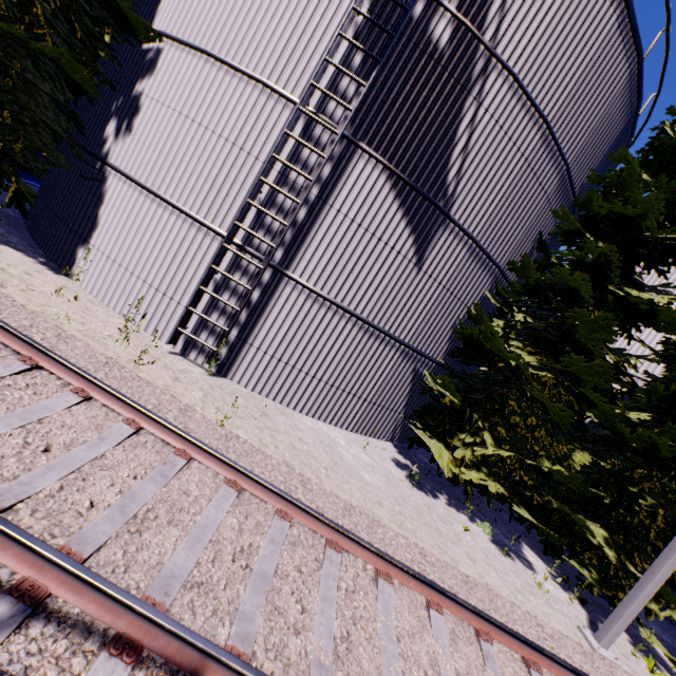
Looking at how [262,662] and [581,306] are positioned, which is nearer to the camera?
[262,662]

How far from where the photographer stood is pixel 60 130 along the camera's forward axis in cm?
845

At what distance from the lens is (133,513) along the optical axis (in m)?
3.35

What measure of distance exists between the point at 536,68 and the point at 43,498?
11.1 m

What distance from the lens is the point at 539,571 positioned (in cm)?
776

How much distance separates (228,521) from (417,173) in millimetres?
7398

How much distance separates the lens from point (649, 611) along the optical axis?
24.3 ft

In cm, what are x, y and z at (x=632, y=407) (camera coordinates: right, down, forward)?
(777, 183, 893)

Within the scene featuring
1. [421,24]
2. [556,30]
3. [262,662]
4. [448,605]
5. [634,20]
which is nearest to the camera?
[262,662]

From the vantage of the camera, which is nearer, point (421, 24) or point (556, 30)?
point (421, 24)

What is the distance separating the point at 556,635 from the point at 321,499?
4.59m

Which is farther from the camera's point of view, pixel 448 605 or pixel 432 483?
pixel 432 483

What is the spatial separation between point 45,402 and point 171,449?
4.97 feet

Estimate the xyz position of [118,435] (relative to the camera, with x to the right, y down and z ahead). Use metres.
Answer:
(-2.67, 1.19, 4.12)

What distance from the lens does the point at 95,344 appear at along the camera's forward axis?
6047 millimetres

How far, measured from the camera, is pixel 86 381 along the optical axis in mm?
4496

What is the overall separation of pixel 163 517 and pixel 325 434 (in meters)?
4.84

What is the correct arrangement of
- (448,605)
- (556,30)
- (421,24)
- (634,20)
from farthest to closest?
(634,20), (556,30), (421,24), (448,605)

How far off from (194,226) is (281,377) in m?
3.87

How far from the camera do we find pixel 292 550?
406 cm

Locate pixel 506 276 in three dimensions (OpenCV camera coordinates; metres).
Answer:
(4.82, -1.77, 9.66)

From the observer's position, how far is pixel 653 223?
790 cm

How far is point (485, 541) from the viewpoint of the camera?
7.64m
